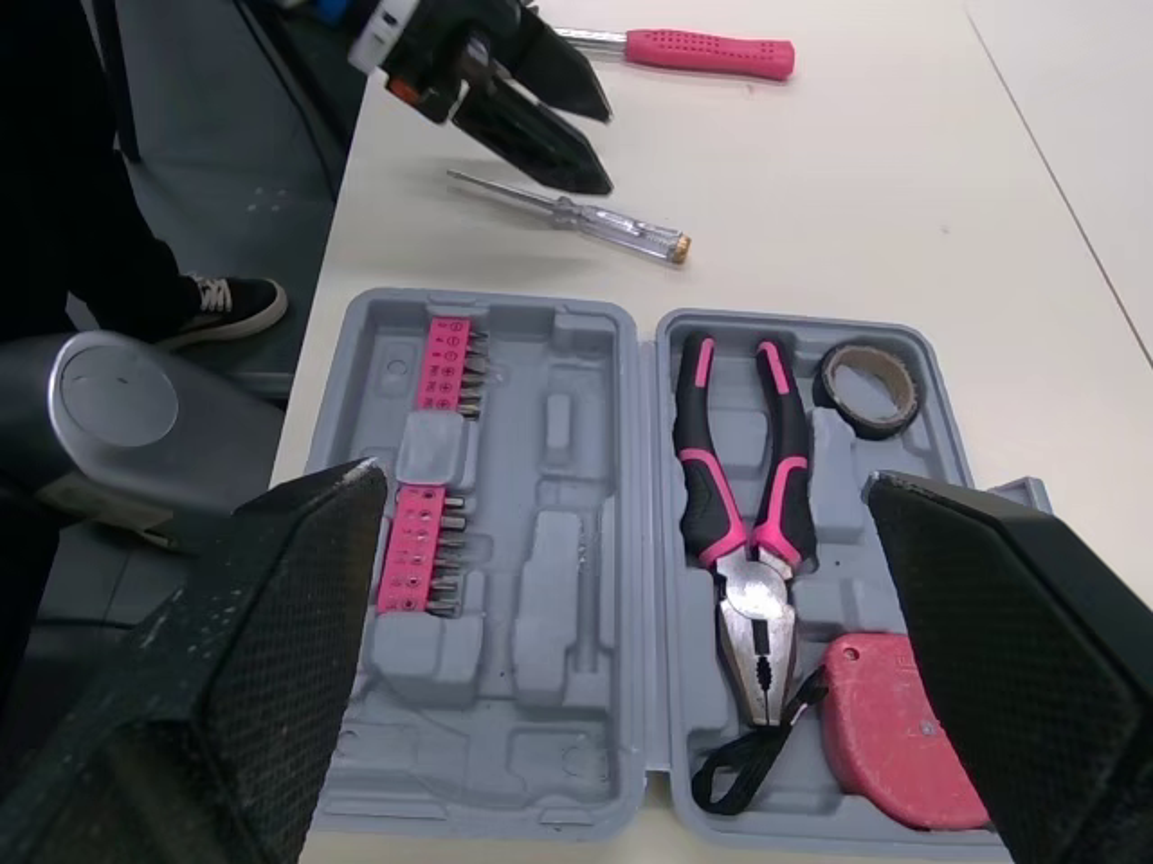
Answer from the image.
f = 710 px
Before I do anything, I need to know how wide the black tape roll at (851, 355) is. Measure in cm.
Close to 4.3 centimeters.

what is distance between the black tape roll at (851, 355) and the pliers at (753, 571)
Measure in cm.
I'd say 11.2 centimeters.

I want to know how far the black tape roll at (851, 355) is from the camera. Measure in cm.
The camera is 29.8 centimeters from the black tape roll at (851, 355).

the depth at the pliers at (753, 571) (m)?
Depth: 0.245 meters.

